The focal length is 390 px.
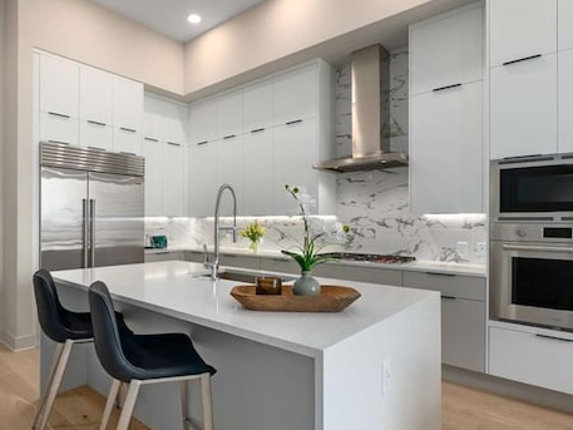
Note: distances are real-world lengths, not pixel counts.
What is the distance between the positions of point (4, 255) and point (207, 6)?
3.34 meters

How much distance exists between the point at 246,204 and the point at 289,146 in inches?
35.9

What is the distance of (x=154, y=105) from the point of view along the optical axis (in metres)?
4.96

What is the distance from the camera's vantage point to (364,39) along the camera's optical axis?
3707 mm

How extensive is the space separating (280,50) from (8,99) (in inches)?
108

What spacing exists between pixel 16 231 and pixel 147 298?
99.8 inches

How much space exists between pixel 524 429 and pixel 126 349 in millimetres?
2330

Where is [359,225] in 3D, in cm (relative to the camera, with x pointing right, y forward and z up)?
(75, 420, -11)

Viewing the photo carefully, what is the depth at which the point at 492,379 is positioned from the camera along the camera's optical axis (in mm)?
2948

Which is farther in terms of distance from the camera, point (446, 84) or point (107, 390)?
point (446, 84)

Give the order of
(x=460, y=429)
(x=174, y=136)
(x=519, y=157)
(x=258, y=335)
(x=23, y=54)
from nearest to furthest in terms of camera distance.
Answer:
(x=258, y=335) < (x=460, y=429) < (x=519, y=157) < (x=23, y=54) < (x=174, y=136)

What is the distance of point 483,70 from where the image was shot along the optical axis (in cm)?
311

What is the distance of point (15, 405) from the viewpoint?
2.34 meters

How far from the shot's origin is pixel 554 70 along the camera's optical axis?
2700 millimetres

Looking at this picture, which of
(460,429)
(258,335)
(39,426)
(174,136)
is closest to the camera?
(258,335)

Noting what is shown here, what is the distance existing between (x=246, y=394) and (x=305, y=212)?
84 centimetres

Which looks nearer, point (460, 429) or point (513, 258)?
point (460, 429)

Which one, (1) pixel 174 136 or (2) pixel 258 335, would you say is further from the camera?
(1) pixel 174 136

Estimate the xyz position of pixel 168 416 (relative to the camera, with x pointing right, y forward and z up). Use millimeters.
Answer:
(-649, 2044, -1106)

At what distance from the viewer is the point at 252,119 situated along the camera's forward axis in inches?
181

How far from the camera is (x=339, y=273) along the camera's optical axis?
11.8 ft

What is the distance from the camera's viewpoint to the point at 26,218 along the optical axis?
341 centimetres

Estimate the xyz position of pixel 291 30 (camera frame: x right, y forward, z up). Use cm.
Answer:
(3, 391, 183)
